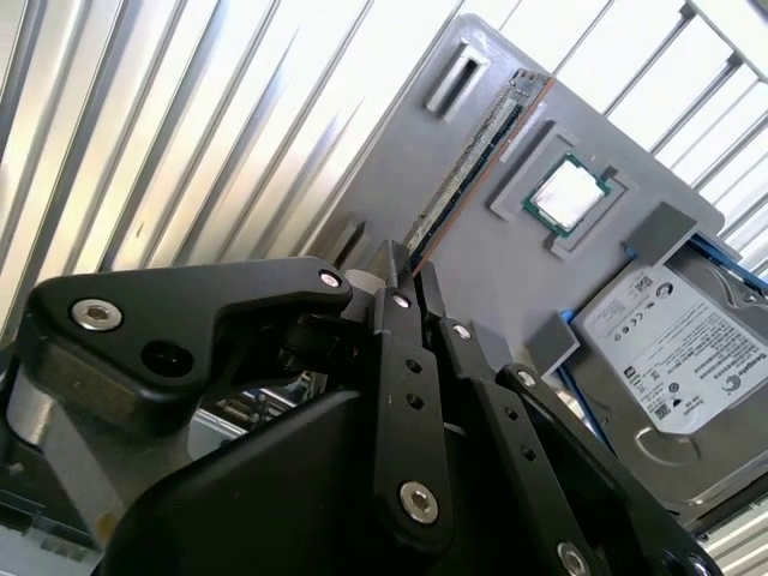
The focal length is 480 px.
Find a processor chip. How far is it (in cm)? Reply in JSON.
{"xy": [569, 192], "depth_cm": 27.0}
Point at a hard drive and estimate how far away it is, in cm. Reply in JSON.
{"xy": [670, 365], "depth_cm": 23.7}
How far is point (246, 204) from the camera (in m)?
0.292
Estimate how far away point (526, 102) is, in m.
0.133
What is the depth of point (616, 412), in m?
0.251
